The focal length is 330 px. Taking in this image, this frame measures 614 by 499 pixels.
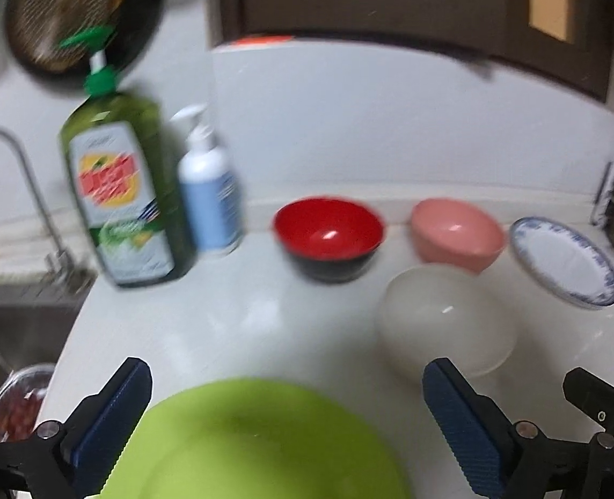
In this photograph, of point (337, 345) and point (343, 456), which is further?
point (337, 345)

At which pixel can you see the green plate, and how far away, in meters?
(253, 492), 0.173 meters

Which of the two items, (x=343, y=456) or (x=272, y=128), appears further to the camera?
(x=272, y=128)

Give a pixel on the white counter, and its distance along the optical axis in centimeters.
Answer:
(238, 315), 31.2 centimeters

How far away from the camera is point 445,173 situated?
16.64 inches

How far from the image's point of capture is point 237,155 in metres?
0.381

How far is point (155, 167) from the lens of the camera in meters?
0.276

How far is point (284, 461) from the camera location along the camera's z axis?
190mm

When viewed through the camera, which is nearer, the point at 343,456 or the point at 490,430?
the point at 490,430

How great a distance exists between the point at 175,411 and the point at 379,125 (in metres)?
0.368

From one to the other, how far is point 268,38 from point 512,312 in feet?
1.376

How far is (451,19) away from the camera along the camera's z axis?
0.280 metres

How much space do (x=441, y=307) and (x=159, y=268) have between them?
0.958ft

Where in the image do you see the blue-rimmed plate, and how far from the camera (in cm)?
(563,261), 38.7 cm

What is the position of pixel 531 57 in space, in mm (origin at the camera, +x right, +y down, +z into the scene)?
(364, -311, 370)

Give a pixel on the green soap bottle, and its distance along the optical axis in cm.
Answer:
(120,191), 26.4 cm

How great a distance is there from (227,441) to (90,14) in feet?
1.336

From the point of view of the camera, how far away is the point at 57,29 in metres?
0.207

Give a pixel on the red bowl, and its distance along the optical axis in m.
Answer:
[328, 236], 0.379 m

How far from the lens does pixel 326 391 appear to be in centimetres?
24.7

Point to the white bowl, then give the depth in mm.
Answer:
[445,320], 302 mm

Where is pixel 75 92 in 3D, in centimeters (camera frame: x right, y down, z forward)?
(-26.9, -19.3, 28.8)

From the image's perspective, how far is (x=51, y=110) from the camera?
0.964ft
